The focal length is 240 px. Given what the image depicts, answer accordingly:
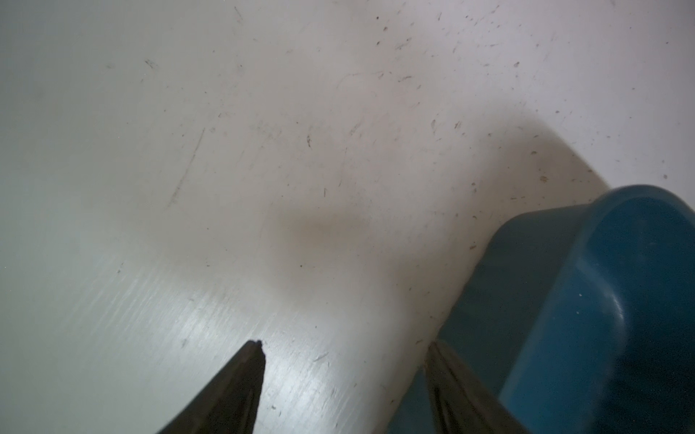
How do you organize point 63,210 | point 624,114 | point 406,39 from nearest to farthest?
point 63,210 < point 406,39 < point 624,114

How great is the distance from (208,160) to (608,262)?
0.896ft

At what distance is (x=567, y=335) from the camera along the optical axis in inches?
7.02

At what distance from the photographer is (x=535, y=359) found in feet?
0.564

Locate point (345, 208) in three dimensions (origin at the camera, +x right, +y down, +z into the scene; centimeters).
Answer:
(-0.1, -0.4, 15.0)

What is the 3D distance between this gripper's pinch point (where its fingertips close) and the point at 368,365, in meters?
0.068

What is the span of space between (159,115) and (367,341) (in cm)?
17.0

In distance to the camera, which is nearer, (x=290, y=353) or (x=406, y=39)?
(x=290, y=353)

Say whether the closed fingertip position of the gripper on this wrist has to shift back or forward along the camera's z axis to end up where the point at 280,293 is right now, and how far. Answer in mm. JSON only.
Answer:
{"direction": "forward", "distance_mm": 46}

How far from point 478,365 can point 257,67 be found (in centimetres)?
18.9

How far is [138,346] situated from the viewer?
0.127 meters

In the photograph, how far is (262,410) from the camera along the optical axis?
13.8 cm

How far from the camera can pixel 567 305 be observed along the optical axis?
17.9 centimetres

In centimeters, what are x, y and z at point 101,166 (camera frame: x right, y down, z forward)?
(-12.8, -2.4, 12.6)

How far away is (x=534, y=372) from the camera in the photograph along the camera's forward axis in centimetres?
17.2

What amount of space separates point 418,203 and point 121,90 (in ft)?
0.588

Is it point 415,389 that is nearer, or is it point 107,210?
point 107,210

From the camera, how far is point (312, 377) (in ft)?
0.473

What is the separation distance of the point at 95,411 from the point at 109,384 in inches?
0.53

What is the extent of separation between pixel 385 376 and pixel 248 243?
11.5cm

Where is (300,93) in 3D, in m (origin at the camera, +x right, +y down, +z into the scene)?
(-0.028, -0.069, 0.147)

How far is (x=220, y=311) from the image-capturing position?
0.135 metres

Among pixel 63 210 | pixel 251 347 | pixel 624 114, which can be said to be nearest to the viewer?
pixel 251 347

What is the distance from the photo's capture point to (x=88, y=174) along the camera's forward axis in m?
0.125

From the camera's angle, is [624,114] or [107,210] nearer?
[107,210]

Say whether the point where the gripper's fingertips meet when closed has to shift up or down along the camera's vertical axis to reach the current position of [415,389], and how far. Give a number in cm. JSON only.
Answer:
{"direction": "down", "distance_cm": 5.0}

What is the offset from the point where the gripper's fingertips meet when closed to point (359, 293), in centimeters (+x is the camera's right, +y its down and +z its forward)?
(0.8, -0.5, 5.5)
